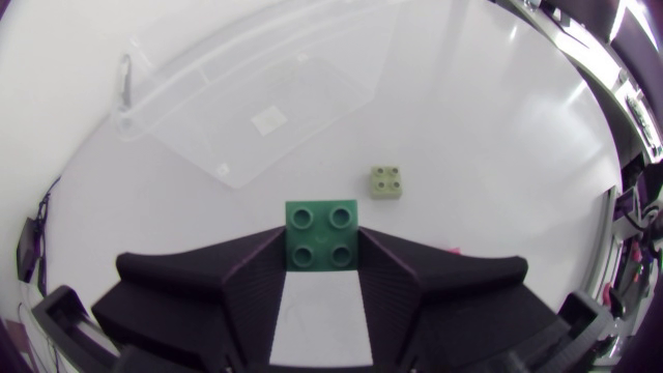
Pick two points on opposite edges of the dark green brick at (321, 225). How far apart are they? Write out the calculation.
Real size ≈ 2.9 cm
Opposite edges: (321, 201), (321, 270)
Apparent size = 270 − 201 = 69 px
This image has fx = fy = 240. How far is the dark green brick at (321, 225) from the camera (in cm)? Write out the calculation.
Distance from the camera = focal length × real size ÷ apparent size = 240 × 2.9 ÷ 69 = 10.1 cm
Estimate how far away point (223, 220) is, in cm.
25.3
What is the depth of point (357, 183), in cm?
26.0
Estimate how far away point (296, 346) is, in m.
0.187
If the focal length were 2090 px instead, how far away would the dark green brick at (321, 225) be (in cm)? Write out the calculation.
Distance from the camera = focal length × real size ÷ apparent size = 2090 × 2.9 ÷ 69 = 87.8 cm
